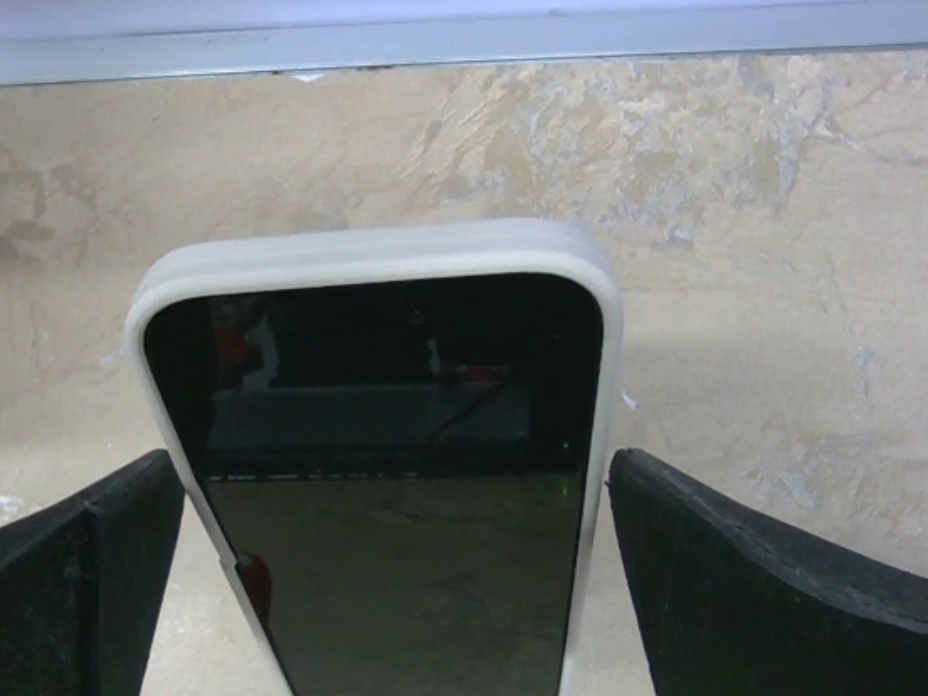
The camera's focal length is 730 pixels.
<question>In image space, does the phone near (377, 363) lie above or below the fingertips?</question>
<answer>Above.</answer>
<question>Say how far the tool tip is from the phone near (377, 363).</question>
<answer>0.043 m.</answer>
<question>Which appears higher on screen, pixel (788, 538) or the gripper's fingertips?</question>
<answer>The gripper's fingertips.</answer>
